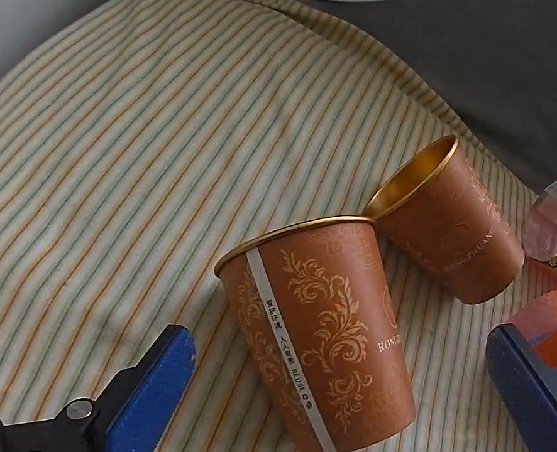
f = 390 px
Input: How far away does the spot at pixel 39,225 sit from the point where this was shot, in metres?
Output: 0.164m
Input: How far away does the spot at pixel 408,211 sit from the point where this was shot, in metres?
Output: 0.184m
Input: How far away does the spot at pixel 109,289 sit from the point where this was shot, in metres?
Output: 0.164m
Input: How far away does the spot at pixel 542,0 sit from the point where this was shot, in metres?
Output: 0.228m
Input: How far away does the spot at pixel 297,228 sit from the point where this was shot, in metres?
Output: 0.136m
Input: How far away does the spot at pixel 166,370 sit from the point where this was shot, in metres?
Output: 0.096m
